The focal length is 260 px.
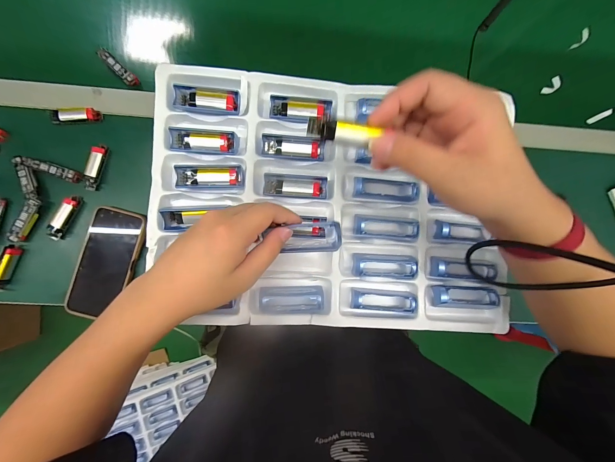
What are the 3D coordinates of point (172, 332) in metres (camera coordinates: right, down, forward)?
(-0.594, 0.448, 1.164)

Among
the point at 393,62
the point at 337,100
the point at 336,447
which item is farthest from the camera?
the point at 393,62

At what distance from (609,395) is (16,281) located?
71.8 centimetres

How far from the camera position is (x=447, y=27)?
1.543ft

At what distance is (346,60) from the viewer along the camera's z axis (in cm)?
56.9

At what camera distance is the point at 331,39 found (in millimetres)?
563

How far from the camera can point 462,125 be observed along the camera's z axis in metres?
0.178

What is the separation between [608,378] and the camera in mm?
234

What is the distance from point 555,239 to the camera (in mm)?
198

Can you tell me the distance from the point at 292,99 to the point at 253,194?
131 mm

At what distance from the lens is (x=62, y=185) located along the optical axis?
0.398 metres

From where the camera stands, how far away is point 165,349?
113.2cm

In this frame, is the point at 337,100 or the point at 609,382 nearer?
the point at 609,382

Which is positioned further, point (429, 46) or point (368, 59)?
point (368, 59)

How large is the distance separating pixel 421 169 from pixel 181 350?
129.6cm

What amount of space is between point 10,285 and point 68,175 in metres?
0.185

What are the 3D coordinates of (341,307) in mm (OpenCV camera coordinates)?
(44, 99, 341)

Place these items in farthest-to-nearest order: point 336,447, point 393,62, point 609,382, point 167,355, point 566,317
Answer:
point 167,355
point 393,62
point 566,317
point 609,382
point 336,447

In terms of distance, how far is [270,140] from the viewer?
1.086 ft

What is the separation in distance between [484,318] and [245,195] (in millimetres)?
349

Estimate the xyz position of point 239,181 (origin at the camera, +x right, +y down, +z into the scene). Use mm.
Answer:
(-84, -61, 328)

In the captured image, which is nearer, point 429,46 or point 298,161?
point 298,161

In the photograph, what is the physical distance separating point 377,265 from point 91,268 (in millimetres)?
419
